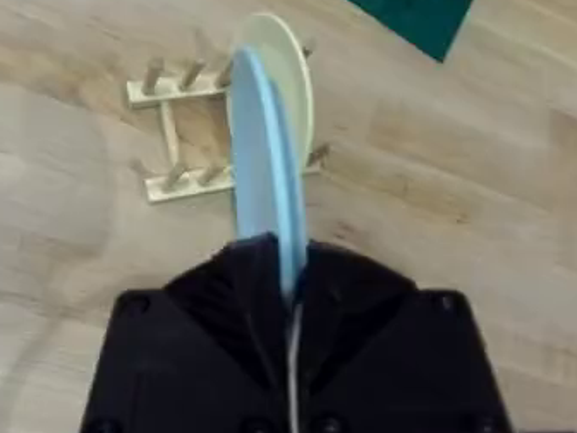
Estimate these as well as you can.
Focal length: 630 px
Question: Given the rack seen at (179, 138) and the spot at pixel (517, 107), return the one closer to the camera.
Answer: the rack seen at (179, 138)

